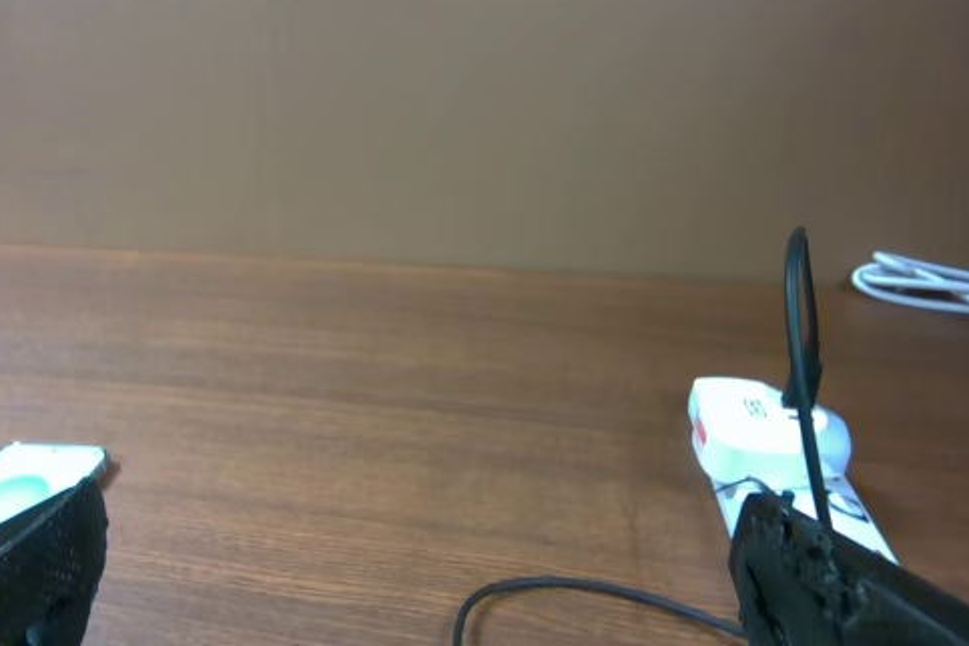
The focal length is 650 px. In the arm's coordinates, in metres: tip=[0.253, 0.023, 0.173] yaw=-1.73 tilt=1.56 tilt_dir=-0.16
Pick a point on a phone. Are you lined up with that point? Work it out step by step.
Phone: pixel (29, 472)
Where the gripper would land if lowered vertically: below the picture
Offset right in the picture ≈ -0.224 m
Offset up in the picture ≈ 0.215 m
Picture right, in the arm's axes = (cos(yaw), sin(yaw)) = (cos(-1.73), sin(-1.73)) = (-0.159, -0.987)
Picture up, in the arm's axes = (-sin(yaw), cos(yaw)) = (0.987, -0.159)
Move = offset right × picture right + offset up × picture up = -0.224 × (-0.159, -0.987) + 0.215 × (0.987, -0.159) = (0.248, 0.187) m
Target = tip + move = (0.253, 0.023) + (0.248, 0.187) = (0.501, 0.210) m
Distance to move = √(0.248² + 0.187²) = 0.311 m
Lined up (within 0.02 m)? 0.311 ≥ 0.02, so no
